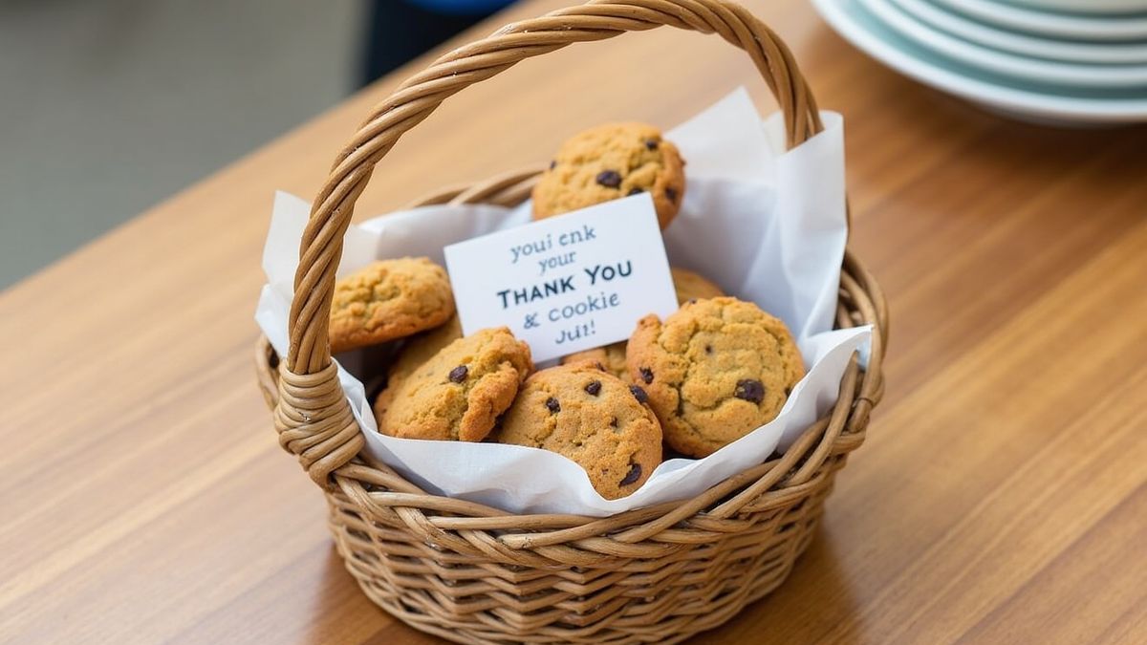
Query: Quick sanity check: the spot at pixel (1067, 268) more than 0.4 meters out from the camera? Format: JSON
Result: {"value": true}
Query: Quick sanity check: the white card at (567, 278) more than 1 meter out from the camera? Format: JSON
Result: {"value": false}
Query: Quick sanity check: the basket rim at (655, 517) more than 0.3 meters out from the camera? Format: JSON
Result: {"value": true}
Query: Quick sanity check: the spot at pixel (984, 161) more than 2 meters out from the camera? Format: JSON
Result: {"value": false}
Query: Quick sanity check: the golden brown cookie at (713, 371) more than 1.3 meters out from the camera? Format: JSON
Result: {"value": false}
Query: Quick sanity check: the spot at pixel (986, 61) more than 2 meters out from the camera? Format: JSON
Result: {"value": false}
